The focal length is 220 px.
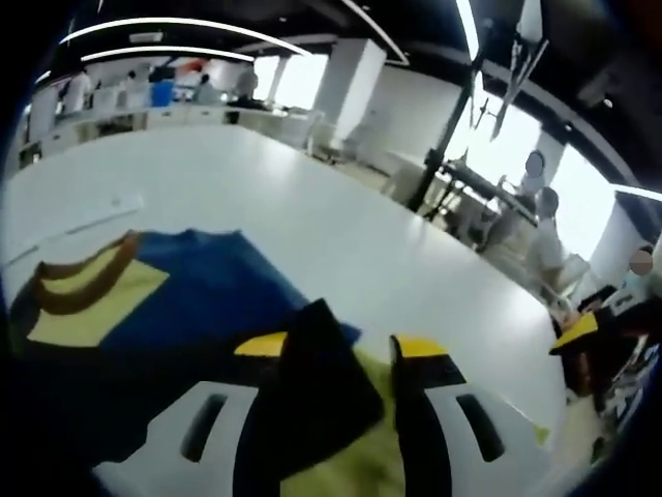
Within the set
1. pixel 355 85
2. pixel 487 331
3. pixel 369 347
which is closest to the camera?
pixel 369 347

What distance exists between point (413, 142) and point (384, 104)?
105.1 centimetres

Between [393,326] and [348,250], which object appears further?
[348,250]

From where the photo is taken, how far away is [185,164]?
0.986 feet

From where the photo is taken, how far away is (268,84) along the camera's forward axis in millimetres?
4322

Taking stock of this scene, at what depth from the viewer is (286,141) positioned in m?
2.062

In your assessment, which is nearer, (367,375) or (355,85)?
(367,375)

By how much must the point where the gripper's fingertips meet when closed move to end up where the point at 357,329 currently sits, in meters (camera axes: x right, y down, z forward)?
(0.015, 0.007, 0.016)

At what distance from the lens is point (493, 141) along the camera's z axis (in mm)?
1078

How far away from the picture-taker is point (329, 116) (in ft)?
11.746

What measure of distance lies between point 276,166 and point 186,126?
19.28 inches

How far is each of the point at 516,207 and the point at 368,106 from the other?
15.121ft

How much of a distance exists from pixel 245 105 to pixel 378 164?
300.4 cm

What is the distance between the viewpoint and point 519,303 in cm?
27.9

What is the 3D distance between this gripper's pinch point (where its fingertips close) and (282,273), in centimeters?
7.5

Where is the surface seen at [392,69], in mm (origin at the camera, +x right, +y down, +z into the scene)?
(1129, -3716, 3509)

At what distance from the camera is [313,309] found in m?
0.137

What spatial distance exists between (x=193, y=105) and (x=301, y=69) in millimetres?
3832

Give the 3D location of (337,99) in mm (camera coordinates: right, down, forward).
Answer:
(-34, -2622, 3391)

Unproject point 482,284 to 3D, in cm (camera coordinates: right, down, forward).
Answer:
(22.4, 6.2, 28.8)

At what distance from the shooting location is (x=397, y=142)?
395.6 centimetres

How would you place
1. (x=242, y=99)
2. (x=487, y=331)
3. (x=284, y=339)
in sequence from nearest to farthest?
(x=284, y=339) → (x=487, y=331) → (x=242, y=99)

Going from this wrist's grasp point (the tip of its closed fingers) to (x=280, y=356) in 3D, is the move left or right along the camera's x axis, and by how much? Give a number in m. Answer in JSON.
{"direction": "left", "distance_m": 0.024}

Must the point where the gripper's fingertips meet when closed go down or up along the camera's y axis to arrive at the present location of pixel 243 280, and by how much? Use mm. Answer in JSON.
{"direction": "up", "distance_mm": 24}

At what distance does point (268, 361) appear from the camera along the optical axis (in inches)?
3.19

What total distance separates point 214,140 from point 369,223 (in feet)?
1.555

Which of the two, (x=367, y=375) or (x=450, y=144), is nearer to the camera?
(x=367, y=375)
